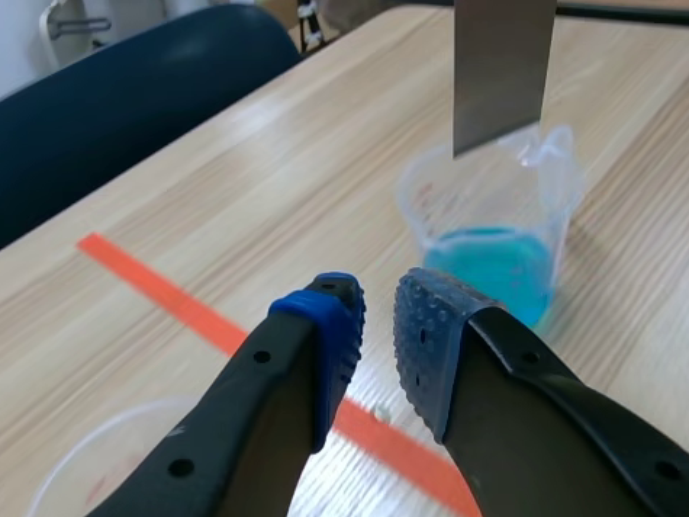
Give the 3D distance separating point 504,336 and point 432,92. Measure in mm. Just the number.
521
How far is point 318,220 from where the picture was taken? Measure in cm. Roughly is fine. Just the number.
45
